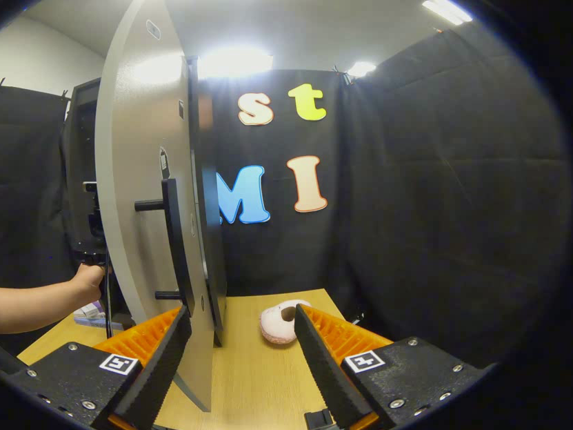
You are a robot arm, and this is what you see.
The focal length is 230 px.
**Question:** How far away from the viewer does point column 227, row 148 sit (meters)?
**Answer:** Point column 227, row 148 appears at a camera distance of 1.02 m.

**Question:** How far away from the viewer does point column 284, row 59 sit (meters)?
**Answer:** Point column 284, row 59 appears at a camera distance of 1.14 m.

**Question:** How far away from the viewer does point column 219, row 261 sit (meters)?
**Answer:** Point column 219, row 261 appears at a camera distance of 0.62 m.

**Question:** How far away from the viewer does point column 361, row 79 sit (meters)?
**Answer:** Point column 361, row 79 appears at a camera distance of 0.94 m.

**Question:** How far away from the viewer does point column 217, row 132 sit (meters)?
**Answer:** Point column 217, row 132 appears at a camera distance of 1.01 m.

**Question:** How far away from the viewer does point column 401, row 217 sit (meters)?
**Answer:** Point column 401, row 217 appears at a camera distance of 0.81 m.

